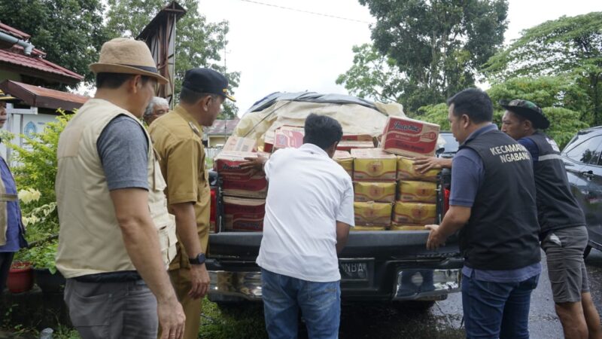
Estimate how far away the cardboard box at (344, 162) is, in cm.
326.0
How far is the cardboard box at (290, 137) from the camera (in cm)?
358.0
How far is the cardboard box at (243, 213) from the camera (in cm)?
321.9
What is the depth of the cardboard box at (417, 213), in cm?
320.5
